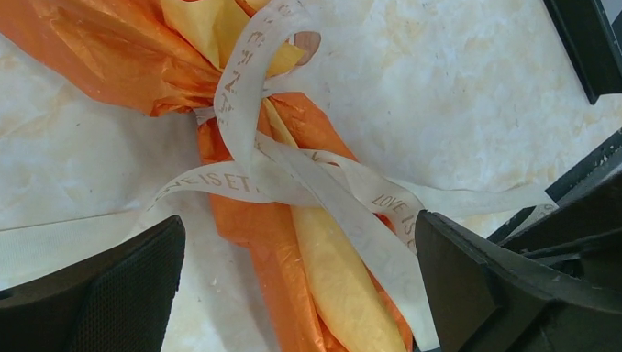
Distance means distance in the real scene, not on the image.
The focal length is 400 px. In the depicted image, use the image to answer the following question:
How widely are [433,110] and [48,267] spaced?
292 mm

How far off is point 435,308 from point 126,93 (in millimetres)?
155

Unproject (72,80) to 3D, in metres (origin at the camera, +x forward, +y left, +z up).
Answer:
(0.174, 0.107, 0.043)

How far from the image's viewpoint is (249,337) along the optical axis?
0.893ft

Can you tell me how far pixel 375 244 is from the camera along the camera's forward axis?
177mm

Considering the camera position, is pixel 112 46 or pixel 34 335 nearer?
pixel 34 335

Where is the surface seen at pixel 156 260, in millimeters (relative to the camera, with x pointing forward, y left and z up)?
(118, 46, -25)

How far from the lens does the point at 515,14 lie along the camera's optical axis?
36.9 centimetres

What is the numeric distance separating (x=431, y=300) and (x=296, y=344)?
9.6cm

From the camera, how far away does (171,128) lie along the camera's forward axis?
234mm

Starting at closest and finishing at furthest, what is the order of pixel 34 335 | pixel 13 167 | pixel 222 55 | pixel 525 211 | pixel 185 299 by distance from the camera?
pixel 34 335 → pixel 222 55 → pixel 13 167 → pixel 185 299 → pixel 525 211

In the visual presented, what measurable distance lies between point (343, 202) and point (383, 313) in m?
0.073

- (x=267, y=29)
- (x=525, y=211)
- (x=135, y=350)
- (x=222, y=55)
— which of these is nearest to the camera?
(x=135, y=350)

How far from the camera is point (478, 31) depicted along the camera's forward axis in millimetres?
349

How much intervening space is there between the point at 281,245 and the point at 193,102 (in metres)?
0.084

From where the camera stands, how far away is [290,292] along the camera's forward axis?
202 millimetres

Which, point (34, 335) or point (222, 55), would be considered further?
point (222, 55)

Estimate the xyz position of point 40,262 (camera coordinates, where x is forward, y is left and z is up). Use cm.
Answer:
(20.8, 14.5, -4.6)

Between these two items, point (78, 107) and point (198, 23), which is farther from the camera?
point (78, 107)

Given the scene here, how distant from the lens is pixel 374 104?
0.994ft

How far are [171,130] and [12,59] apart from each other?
3.30 inches

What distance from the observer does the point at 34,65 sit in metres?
0.198

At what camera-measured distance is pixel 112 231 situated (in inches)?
8.81
